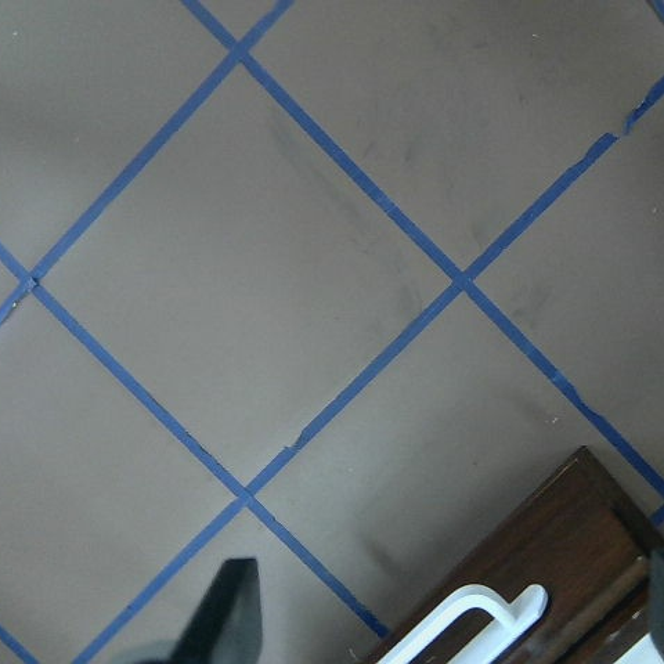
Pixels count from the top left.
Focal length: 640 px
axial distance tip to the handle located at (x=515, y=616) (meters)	0.174
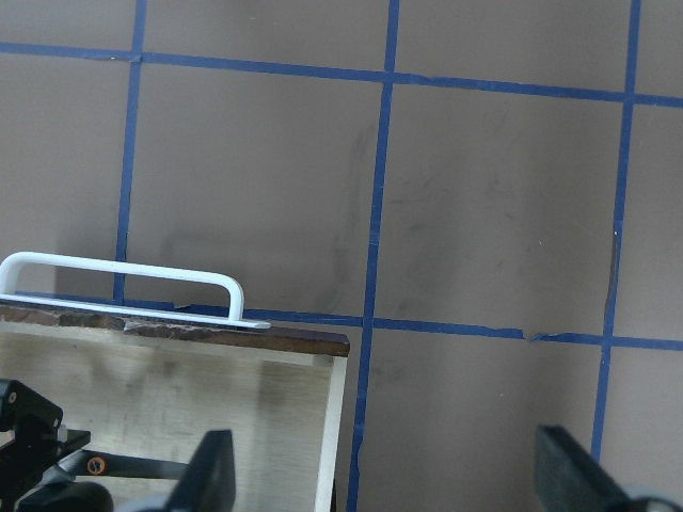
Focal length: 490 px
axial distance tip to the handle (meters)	0.181
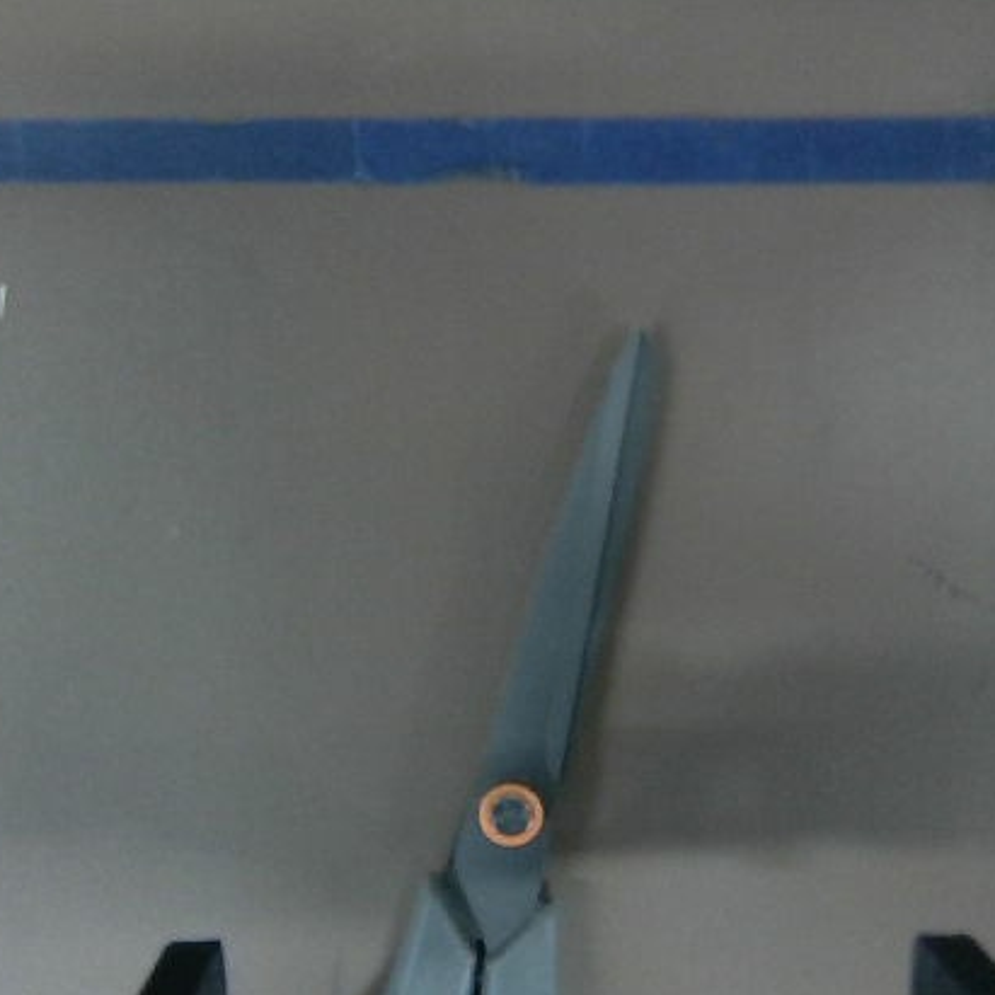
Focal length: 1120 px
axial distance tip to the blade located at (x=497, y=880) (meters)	0.032
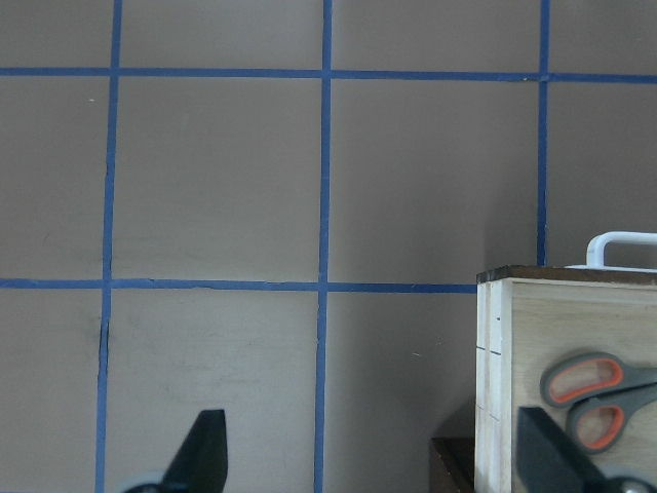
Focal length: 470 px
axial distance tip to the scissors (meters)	0.225
